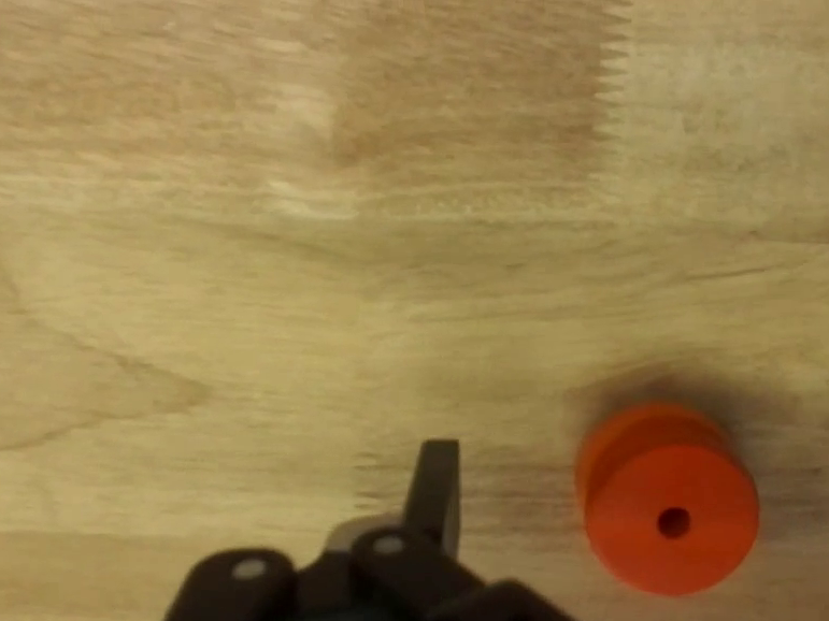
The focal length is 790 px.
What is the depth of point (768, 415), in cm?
18.0
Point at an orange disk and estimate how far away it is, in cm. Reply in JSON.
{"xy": [673, 558], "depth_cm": 16.5}
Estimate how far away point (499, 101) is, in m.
0.160
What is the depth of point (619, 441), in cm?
16.6
